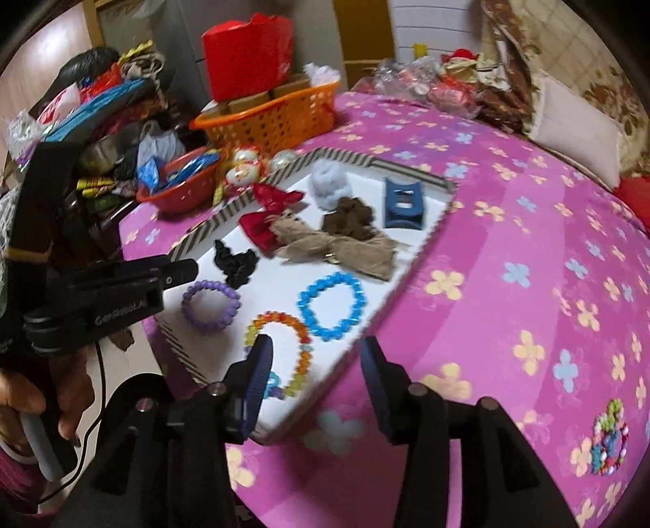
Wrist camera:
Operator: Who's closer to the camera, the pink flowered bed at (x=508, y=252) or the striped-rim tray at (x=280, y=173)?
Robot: the pink flowered bed
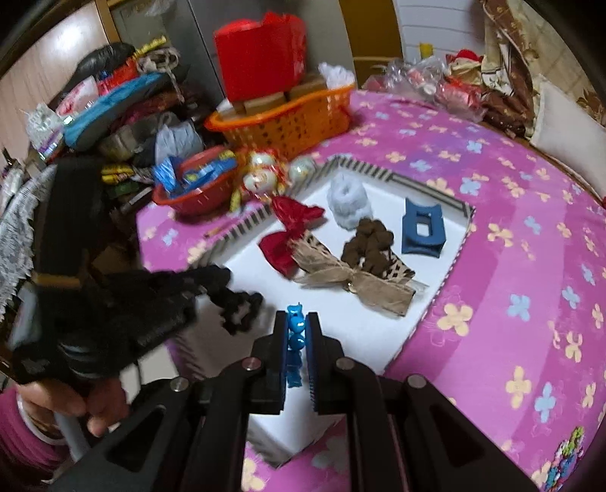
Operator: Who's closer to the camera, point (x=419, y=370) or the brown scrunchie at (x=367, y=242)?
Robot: point (x=419, y=370)
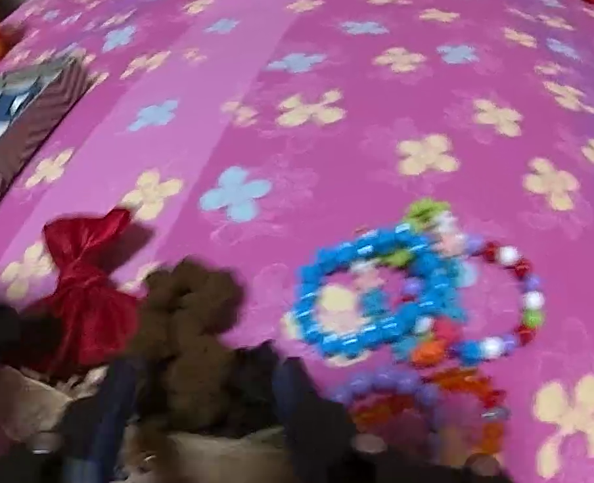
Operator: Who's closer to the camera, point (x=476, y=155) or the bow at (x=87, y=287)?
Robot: the bow at (x=87, y=287)
